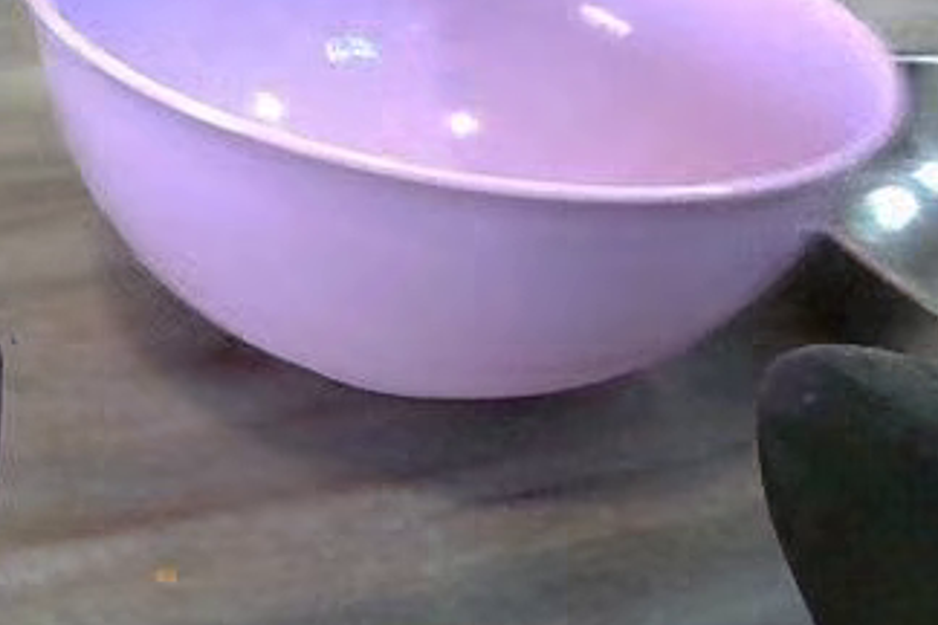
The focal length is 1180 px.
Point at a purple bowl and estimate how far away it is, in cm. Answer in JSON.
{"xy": [458, 137], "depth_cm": 25.2}
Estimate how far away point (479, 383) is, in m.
0.170
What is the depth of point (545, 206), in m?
0.140
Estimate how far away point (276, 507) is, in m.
0.179
